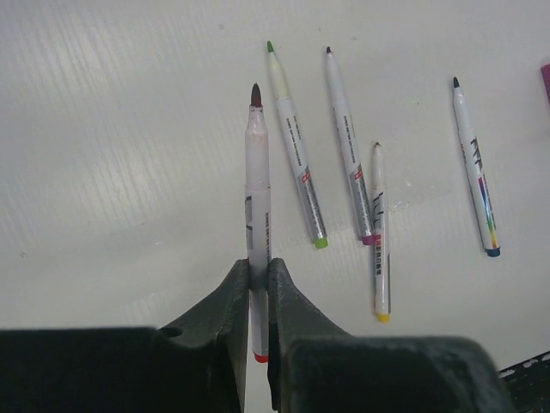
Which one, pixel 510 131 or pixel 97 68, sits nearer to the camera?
pixel 97 68

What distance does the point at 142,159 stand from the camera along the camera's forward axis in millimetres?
206

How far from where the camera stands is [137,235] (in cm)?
21.4

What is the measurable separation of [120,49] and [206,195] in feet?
0.323

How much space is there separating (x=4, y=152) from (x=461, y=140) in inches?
11.50

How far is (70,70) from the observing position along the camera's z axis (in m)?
0.191

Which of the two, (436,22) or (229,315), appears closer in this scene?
(229,315)

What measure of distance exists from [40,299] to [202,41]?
0.191 meters

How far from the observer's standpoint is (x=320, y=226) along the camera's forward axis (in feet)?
0.734

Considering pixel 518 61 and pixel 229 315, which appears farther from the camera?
pixel 518 61

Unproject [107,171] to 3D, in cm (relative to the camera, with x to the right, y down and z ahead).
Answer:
(-10.5, -2.3, 20.4)

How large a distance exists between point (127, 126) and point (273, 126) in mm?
89

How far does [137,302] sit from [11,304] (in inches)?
3.00

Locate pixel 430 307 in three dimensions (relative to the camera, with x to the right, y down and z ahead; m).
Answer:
(0.117, 0.076, 0.258)

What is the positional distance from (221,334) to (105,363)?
41 mm

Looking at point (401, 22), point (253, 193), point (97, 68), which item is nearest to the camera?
point (253, 193)

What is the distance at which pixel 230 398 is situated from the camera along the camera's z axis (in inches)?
2.30

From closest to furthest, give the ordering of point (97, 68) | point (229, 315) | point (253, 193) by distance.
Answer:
point (229, 315) < point (253, 193) < point (97, 68)

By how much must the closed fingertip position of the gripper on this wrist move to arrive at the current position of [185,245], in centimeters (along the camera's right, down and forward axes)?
(-5.4, -0.1, 7.1)

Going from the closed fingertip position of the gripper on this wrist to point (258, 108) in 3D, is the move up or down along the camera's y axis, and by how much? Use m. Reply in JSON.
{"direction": "up", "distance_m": 0.059}

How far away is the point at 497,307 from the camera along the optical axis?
268mm

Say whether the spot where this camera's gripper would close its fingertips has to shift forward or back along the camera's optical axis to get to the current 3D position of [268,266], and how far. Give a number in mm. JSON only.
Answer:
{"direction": "back", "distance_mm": 18}

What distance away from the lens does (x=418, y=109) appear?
8.94 inches

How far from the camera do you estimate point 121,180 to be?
0.676 ft

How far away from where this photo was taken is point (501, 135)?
240mm

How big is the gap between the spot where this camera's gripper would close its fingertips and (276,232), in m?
0.080

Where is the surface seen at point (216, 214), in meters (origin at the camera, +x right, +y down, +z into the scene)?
(-0.041, 0.003, 0.219)
